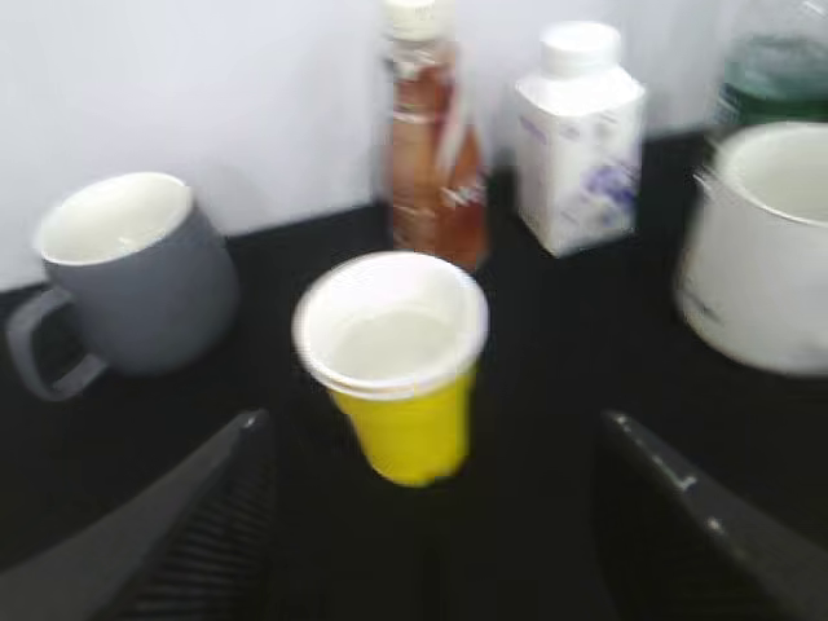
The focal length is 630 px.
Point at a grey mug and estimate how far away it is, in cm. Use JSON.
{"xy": [139, 265], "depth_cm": 30.5}
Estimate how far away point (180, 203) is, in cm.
33.5
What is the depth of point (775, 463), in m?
0.266
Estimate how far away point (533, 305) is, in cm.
35.2
